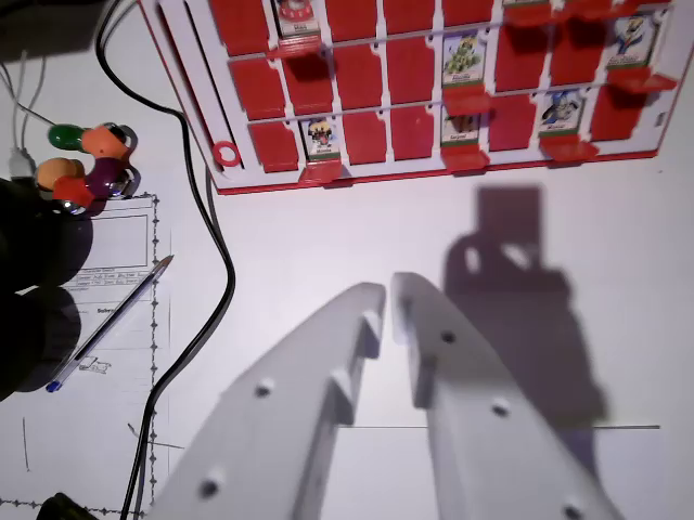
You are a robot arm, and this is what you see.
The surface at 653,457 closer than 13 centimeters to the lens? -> No.
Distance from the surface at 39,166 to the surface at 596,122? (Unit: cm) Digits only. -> 40.4
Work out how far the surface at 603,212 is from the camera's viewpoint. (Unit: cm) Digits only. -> 25.7
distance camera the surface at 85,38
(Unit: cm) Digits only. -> 32.8
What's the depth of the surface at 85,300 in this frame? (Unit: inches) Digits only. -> 11.9
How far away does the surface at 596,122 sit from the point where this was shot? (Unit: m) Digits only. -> 0.240
